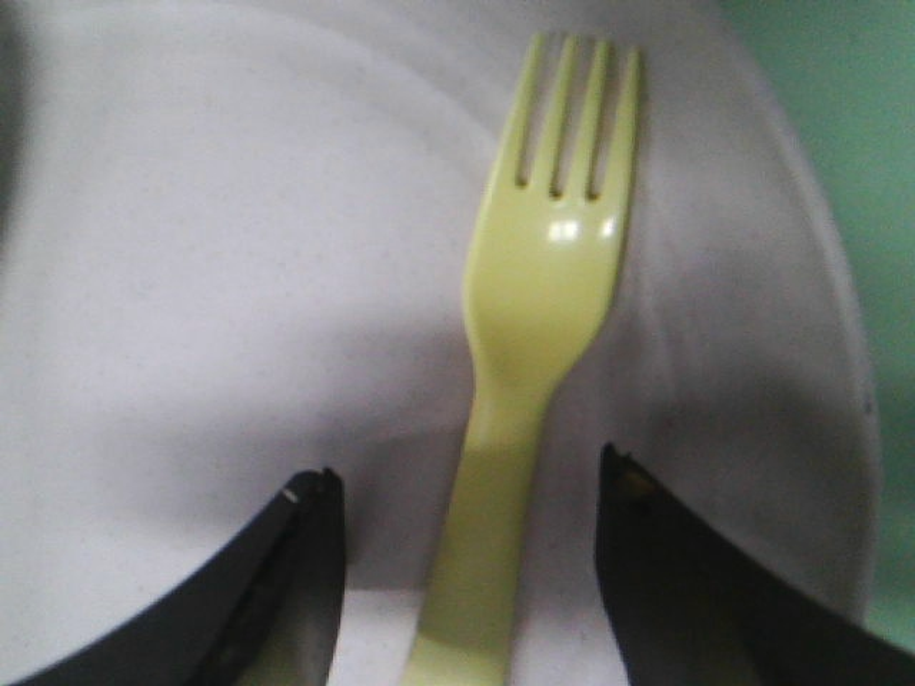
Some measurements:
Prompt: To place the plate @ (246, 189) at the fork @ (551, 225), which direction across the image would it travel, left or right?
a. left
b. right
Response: b. right

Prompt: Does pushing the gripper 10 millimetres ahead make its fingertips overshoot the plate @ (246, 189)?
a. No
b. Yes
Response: a. No

